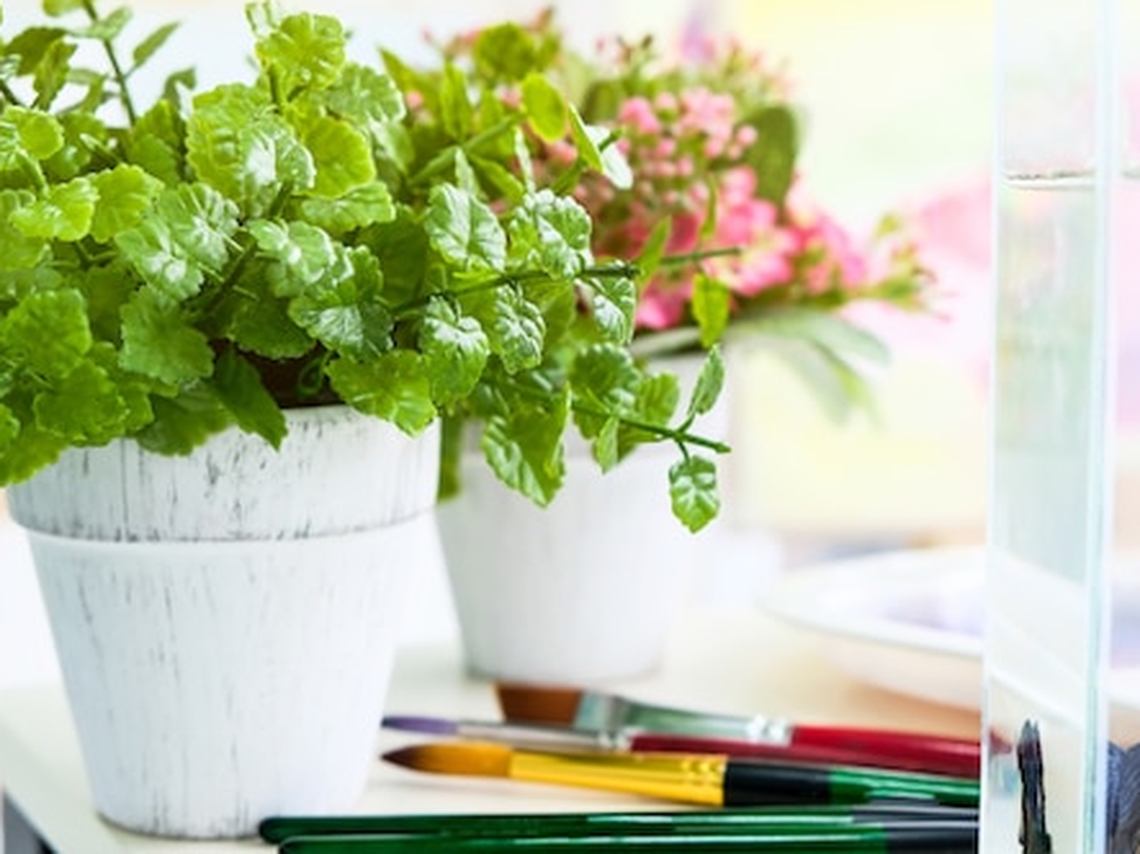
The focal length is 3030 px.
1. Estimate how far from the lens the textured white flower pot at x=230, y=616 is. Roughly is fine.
Its depth is about 83 centimeters.
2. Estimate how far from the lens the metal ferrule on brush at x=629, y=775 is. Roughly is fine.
About 88 centimeters from the camera.
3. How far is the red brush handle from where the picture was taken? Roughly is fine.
About 92 centimeters.
